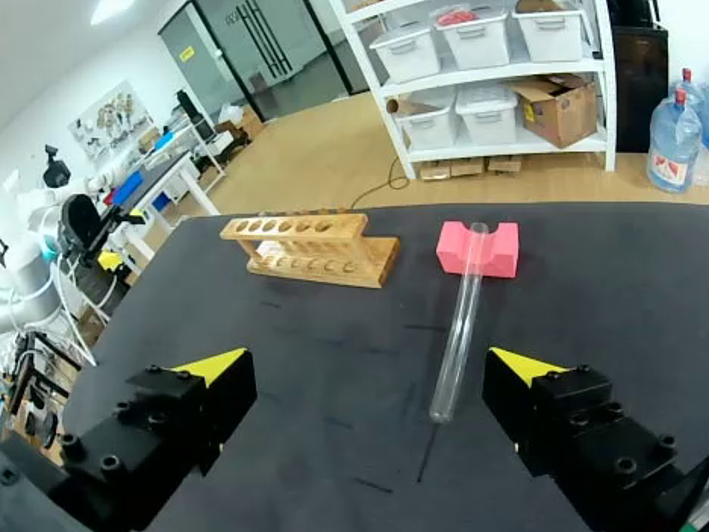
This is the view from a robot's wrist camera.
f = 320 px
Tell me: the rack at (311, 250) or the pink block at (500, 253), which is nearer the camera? the pink block
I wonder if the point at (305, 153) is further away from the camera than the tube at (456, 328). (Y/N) Y
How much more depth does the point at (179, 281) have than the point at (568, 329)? about 352 millimetres
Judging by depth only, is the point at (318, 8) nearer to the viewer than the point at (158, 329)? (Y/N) N
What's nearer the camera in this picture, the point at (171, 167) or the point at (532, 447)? the point at (532, 447)
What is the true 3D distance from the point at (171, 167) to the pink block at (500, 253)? about 1803 millimetres
